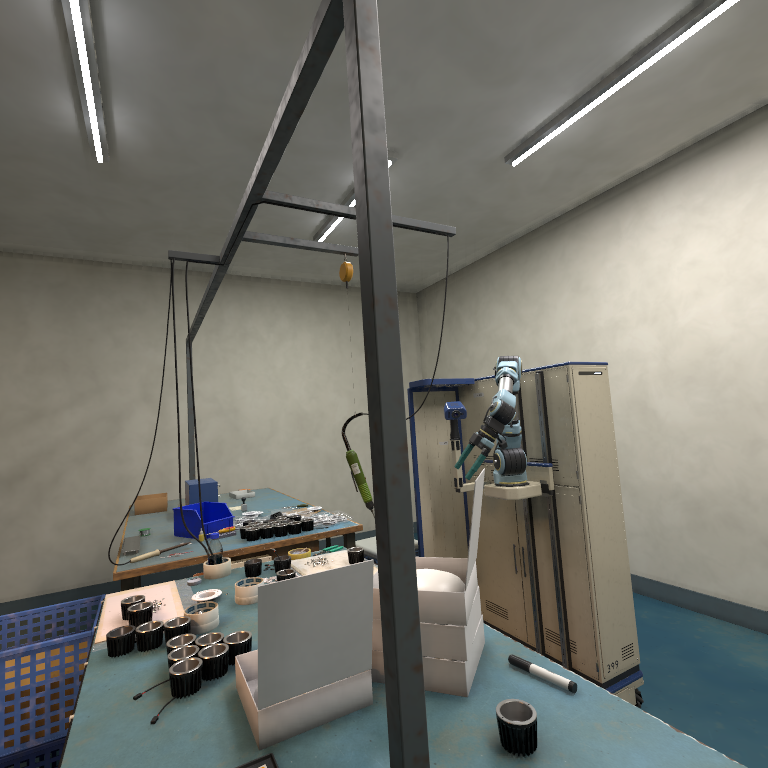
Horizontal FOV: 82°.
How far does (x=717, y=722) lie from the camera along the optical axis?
67.77 inches

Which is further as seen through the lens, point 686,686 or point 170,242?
point 170,242

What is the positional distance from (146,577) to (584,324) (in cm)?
408.2

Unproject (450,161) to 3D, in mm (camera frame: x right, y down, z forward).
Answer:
(402, -1344, 2646)

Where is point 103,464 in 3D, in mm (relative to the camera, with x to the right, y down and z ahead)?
(-2321, 666, 3625)

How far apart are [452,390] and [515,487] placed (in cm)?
76.7

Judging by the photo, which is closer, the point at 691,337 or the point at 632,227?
the point at 691,337

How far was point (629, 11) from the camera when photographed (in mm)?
1721

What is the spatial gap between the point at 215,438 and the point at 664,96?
13.162 ft

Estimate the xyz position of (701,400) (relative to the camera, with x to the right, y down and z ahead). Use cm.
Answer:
(189.1, 9.8, 260.8)

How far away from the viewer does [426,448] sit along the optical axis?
2.316 metres

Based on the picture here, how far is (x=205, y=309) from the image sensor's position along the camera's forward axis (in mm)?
2444

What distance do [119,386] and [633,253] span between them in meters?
4.120

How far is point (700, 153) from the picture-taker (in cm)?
259.4

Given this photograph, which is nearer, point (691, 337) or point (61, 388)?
point (691, 337)

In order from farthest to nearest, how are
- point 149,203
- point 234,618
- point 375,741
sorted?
point 149,203, point 234,618, point 375,741

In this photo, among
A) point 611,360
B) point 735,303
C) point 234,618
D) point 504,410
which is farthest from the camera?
point 611,360

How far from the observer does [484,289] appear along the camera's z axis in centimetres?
425.4

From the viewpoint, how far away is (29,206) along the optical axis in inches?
111.77

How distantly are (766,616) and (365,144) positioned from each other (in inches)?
122.81

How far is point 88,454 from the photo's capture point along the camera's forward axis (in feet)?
11.757

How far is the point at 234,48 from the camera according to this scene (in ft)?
5.811

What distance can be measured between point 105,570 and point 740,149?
5202 millimetres
